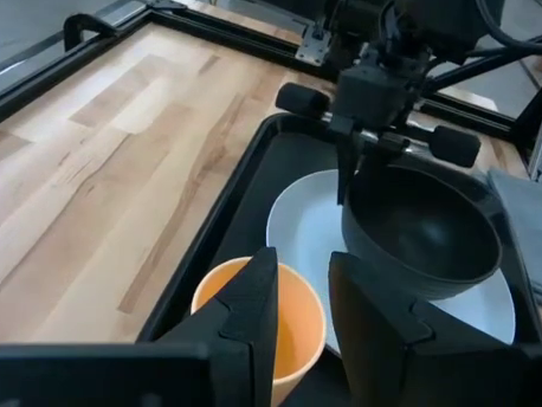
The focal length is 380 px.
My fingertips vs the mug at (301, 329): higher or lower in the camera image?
higher
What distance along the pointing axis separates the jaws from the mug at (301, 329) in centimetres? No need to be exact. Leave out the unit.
12
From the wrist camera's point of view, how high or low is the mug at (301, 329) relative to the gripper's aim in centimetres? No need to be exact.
down 12
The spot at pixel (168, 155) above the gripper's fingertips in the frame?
yes
